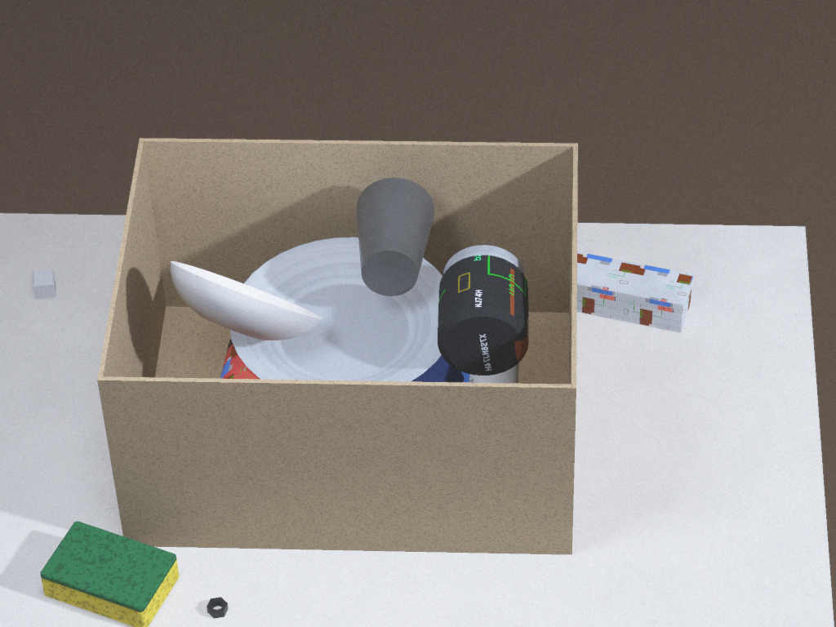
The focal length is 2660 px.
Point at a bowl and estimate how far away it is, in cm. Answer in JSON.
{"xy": [240, 305], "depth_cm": 228.2}
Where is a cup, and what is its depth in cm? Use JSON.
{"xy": [393, 233], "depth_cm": 235.8}
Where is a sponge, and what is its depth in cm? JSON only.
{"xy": [109, 575], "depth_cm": 232.2}
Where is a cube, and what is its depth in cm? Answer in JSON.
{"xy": [44, 284], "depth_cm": 258.9}
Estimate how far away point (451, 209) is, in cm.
247.6
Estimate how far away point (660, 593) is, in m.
2.333
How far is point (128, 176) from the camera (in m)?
3.853
